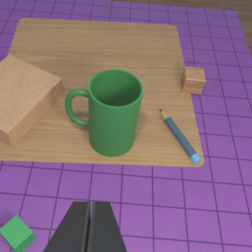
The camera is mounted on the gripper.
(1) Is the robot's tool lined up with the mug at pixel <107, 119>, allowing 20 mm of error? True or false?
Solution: False
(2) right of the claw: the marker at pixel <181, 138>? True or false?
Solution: True
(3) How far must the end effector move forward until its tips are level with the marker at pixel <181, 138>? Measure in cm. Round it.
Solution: 35 cm forward.
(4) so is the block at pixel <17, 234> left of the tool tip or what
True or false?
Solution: True
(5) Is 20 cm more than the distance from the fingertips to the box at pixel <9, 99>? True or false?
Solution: False
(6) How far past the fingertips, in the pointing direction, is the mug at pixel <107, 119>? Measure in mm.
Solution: Approx. 281 mm.
